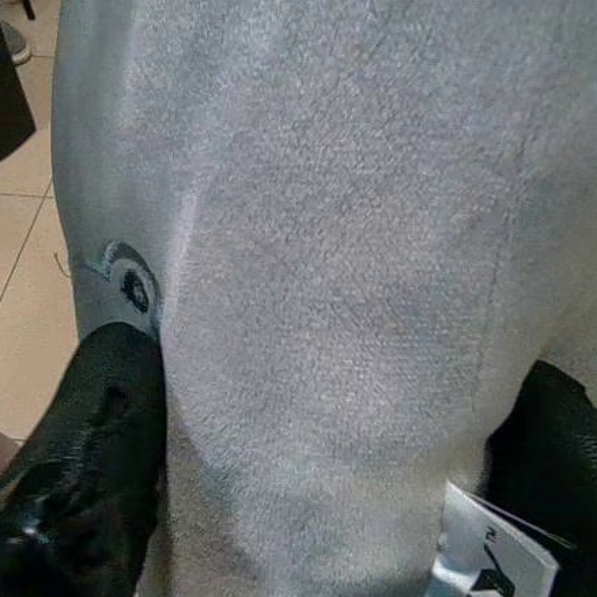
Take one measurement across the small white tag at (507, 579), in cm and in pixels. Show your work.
Real span ≈ 1.5 cm
Endpoints: (434, 561), (551, 591)
Span in the image = √((551 - 434)² + (591 - 561)²) = 121 px
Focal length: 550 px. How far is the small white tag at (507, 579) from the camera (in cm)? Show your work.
Distance from the camera = focal length × real span / span in the image = 550 × 1.5 / 121 = 6.8 cm
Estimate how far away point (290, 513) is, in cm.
7.2
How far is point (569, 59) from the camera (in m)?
0.06
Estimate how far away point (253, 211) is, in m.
0.07
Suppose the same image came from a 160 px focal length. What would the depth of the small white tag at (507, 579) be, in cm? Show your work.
Distance from the camera = focal length × real span / span in the image = 160 × 1.5 / 121 = 2.0 cm
